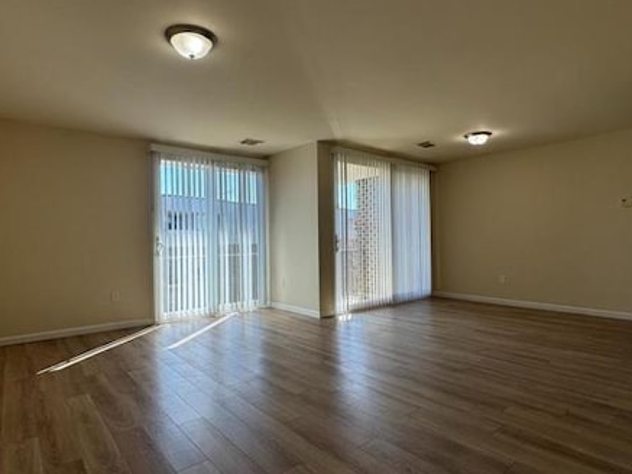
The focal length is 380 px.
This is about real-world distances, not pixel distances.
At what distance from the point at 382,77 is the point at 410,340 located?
2.58 meters

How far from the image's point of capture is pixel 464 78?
324 centimetres

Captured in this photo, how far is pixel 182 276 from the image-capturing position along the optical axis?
518 centimetres

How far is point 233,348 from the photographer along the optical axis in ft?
12.3

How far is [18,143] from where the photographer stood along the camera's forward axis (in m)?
4.13

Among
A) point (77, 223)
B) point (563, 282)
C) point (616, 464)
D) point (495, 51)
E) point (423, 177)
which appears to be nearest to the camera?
point (616, 464)

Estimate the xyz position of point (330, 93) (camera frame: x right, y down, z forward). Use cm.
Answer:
(13, -132, 352)

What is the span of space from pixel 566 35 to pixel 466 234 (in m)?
4.36

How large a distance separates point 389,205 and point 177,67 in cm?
393

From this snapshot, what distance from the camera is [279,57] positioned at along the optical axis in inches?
111

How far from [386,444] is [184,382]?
164 centimetres

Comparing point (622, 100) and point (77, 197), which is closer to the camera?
point (622, 100)

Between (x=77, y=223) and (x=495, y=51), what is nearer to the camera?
(x=495, y=51)

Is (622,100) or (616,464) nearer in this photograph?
(616,464)

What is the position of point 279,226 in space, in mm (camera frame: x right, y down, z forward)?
(-553, -165, 5878)

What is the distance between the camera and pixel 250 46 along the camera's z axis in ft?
8.76

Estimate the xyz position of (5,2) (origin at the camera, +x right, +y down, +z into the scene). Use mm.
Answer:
(-1733, -1310, 2162)

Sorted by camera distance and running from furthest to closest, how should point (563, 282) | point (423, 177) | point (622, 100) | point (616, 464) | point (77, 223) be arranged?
point (423, 177) > point (563, 282) > point (77, 223) > point (622, 100) > point (616, 464)

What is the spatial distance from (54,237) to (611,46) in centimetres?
547

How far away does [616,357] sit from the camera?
129 inches

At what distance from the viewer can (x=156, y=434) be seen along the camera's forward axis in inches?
83.1

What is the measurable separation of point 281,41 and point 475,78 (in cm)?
171

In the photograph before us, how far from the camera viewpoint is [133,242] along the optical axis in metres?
4.86
